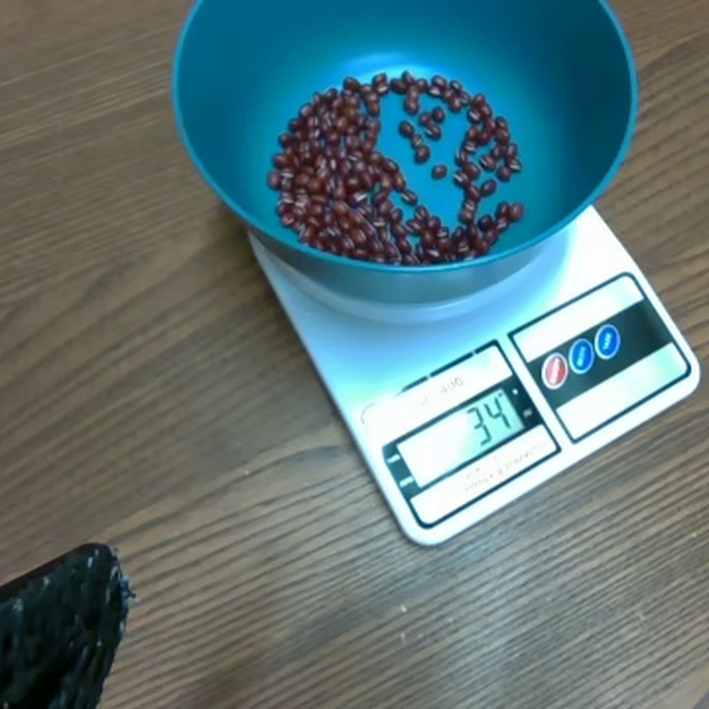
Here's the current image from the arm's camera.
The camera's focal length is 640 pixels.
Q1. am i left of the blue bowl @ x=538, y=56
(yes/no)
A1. Yes

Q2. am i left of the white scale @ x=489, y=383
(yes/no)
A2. Yes

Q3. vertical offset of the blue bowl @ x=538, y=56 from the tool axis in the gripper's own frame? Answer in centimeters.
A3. up 6.8

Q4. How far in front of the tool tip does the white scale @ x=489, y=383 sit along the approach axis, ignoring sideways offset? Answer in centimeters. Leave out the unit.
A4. 17.1

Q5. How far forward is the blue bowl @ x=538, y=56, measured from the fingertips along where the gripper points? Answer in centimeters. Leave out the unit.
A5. 23.8

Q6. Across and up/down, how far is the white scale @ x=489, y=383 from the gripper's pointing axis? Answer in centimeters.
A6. right 2.2 / down 5.9

